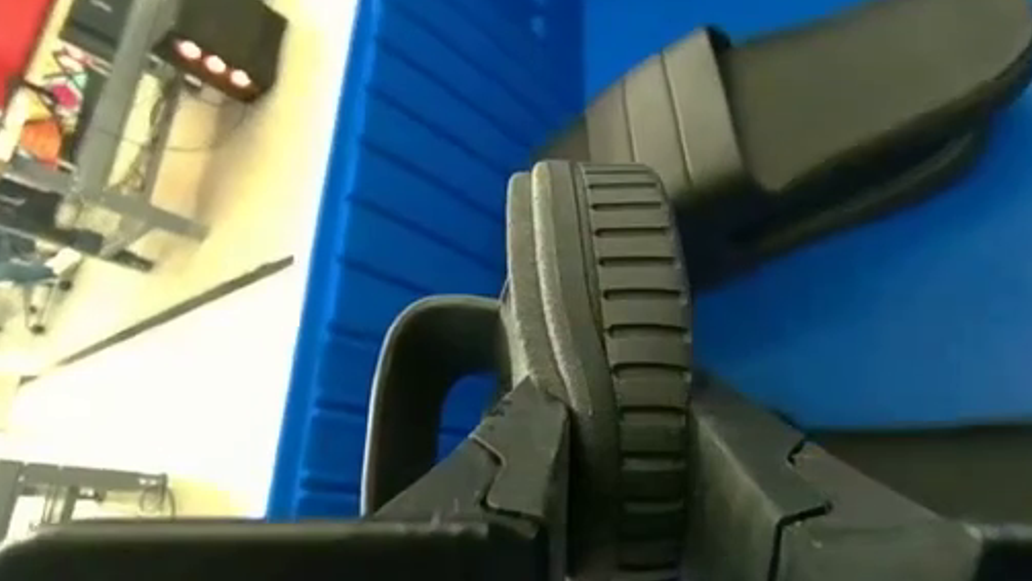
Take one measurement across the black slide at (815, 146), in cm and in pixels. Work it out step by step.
True span ≈ 10.3 cm
Edges: (771, 34), (847, 225)
Span in the image = sqrt((847 - 771)^2 + (225 - 34)^2) = 206 px
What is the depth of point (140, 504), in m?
2.46
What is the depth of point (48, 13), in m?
2.69
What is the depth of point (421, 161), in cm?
35.0
